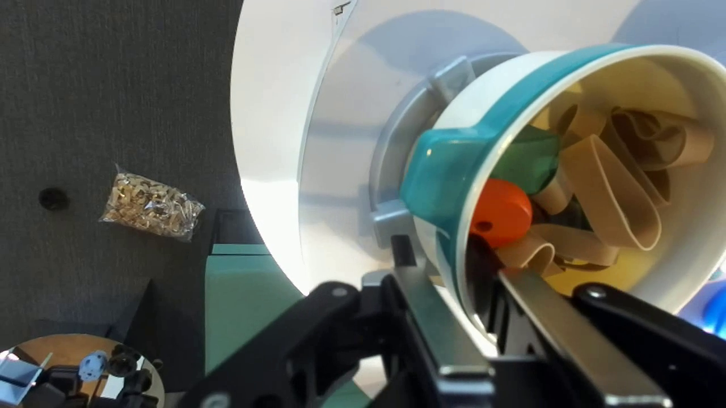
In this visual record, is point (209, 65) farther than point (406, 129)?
Yes

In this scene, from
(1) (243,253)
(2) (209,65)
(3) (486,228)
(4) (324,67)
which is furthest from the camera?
(2) (209,65)

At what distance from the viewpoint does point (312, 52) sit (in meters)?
0.60

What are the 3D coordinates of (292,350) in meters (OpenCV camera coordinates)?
(-0.015, 0.030, 0.087)

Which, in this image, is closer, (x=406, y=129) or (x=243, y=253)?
(x=406, y=129)

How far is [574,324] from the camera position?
0.10 m

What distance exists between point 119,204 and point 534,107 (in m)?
1.38

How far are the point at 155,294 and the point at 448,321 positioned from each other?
1540mm

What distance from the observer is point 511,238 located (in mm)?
166

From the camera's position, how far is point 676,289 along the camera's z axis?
6.79 inches

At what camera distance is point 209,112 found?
4.198 feet

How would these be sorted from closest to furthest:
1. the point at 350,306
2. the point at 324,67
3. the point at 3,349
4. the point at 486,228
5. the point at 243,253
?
the point at 350,306
the point at 486,228
the point at 324,67
the point at 243,253
the point at 3,349

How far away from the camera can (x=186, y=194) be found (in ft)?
4.40

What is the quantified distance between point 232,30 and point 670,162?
1.28m

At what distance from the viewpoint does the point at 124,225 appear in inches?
51.81

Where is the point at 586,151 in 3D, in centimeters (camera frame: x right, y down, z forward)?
(8.5, -2.1, 15.9)

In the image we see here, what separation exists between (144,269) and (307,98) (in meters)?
1.06

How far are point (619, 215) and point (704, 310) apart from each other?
232 mm

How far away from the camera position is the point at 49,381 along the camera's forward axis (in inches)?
41.57

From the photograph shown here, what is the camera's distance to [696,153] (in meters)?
0.16

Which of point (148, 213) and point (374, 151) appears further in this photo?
point (148, 213)

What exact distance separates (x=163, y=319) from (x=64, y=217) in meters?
0.46

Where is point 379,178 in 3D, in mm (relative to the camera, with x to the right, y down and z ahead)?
(7, -13, 204)
